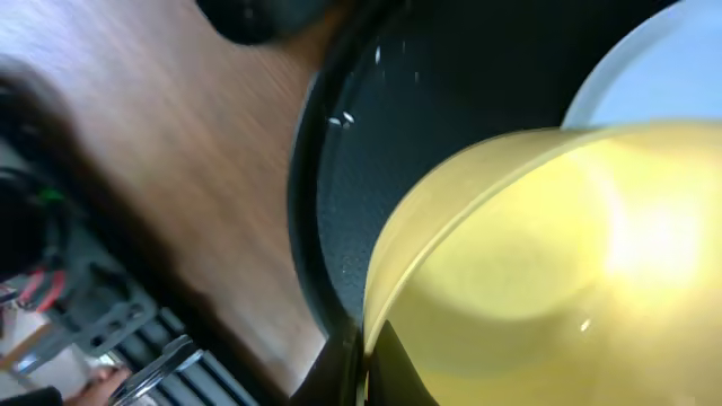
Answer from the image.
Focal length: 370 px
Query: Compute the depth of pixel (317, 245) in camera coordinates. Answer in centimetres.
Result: about 25.4 centimetres
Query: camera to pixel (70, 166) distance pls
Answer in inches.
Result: about 9.8 inches
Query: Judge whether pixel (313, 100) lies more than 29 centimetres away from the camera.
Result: no
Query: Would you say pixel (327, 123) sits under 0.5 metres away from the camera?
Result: yes
